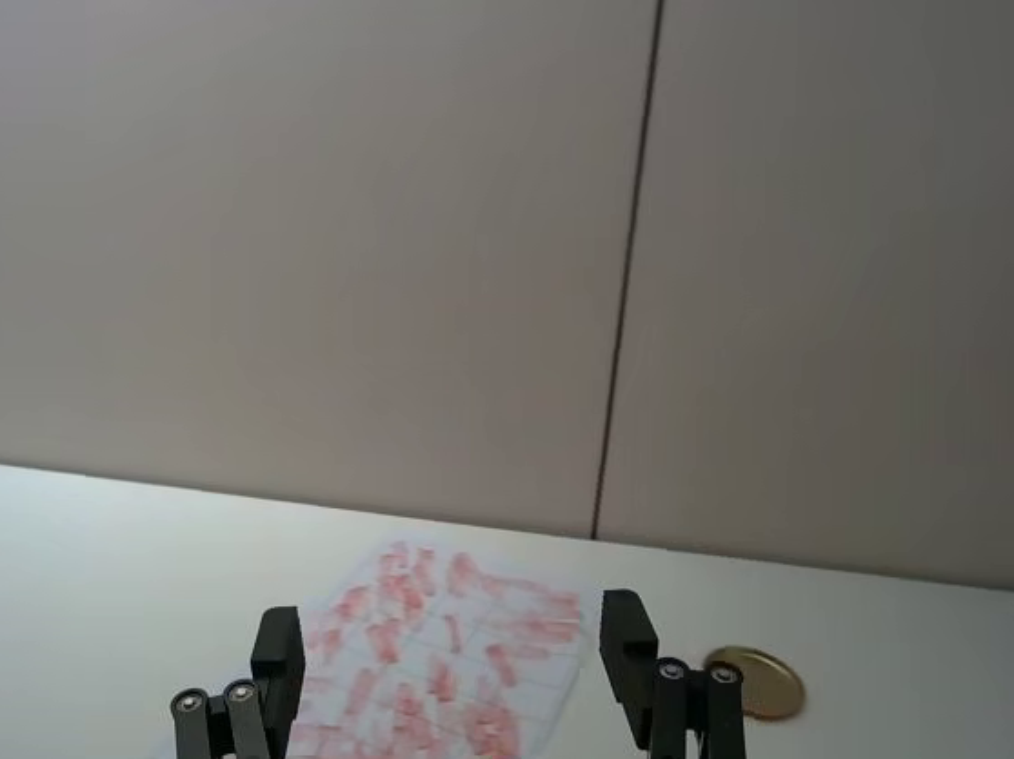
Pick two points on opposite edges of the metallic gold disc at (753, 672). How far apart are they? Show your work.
Actual size ≈ 5.9 cm
Edges: (732, 647), (790, 716)
Size in the image = √((790 - 732)² + (716 - 647)²) = 90 px
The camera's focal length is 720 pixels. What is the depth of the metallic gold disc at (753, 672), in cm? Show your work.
Distance = focal length · actual size / size in the image = 720 · 5.9 / 90 = 47.2 cm
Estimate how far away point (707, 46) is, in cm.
46.9
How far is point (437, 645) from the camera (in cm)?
50.6
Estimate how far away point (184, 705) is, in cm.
14.3
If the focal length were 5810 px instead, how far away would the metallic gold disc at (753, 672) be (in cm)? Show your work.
Distance = focal length · actual size / size in the image = 5810 · 5.9 / 90 = 380.9 cm
